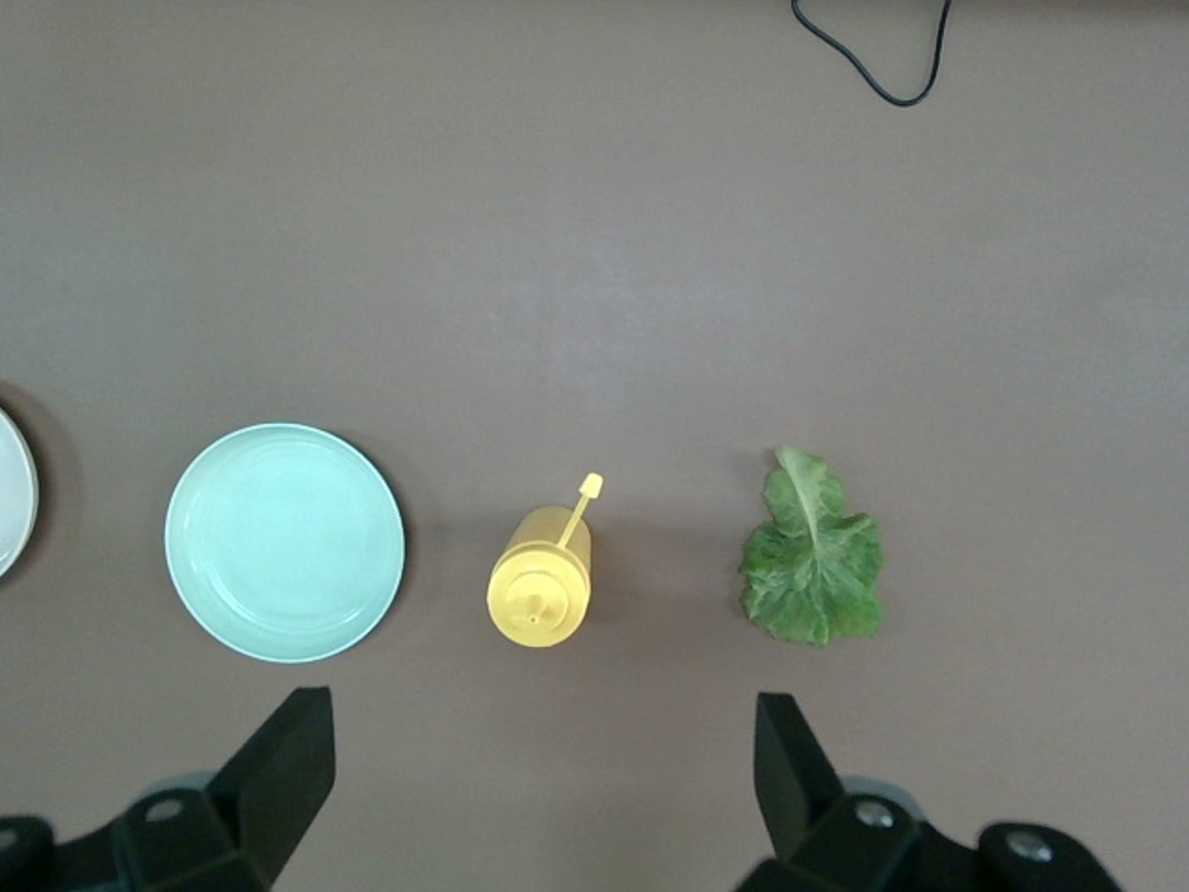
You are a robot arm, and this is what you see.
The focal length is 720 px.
> For my depth test, please say which of the yellow squeeze bottle located at (539, 593) and the lettuce leaf located at (810, 562) is the farther object.
It's the lettuce leaf.
> Does the lettuce leaf located at (810, 562) measure less than 20 centimeters from side to side? Yes or no?
yes
> Please, the length of the lettuce leaf located at (810, 562)?
About 15.4 centimeters.
> Any idea how far the yellow squeeze bottle located at (539, 593) is from the lettuce leaf located at (810, 562)?
Best guess: 25.0 centimeters.
